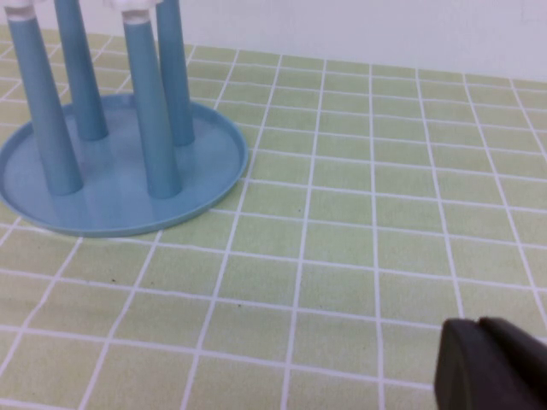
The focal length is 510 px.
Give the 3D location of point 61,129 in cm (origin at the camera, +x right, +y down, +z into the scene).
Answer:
(-13.9, -5.6, 35.3)

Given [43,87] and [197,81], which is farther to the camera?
[197,81]

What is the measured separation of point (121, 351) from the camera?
0.284 metres

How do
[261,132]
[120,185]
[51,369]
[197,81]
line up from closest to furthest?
[51,369] → [120,185] → [261,132] → [197,81]

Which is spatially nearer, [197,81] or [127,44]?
[127,44]

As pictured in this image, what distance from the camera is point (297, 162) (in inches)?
17.04

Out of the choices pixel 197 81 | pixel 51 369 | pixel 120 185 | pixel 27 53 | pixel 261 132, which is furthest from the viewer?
pixel 197 81

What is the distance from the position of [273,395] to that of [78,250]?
0.530ft

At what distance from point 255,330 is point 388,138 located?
0.812ft

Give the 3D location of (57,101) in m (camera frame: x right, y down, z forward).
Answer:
(-0.138, -0.073, 0.343)

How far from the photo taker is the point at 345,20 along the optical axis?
568 mm

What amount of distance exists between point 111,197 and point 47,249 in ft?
0.200

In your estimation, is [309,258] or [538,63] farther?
[538,63]

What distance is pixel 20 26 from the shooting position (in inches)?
11.85

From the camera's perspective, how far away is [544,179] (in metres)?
0.433

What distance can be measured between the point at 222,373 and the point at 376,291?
112mm

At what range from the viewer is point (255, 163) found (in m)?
0.429

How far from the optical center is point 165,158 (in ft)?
1.189

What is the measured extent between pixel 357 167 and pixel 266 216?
10.3 centimetres

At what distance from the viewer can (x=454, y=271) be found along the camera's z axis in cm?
34.5

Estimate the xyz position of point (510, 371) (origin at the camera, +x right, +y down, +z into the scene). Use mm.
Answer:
(42, 27, 90)

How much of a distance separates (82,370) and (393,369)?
0.547 feet

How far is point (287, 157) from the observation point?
0.438 metres
